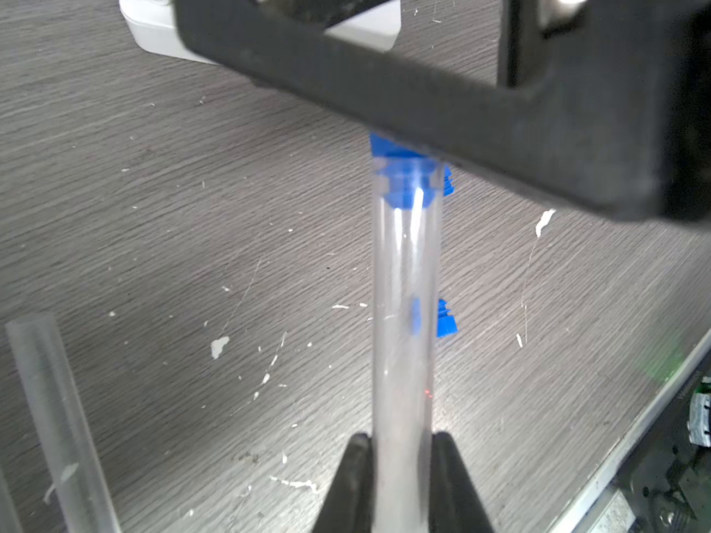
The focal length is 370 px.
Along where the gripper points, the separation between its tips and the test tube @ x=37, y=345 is 64 mm.
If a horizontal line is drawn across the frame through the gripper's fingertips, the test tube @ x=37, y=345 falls above it.
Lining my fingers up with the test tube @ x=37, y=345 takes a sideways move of 155 mm left.
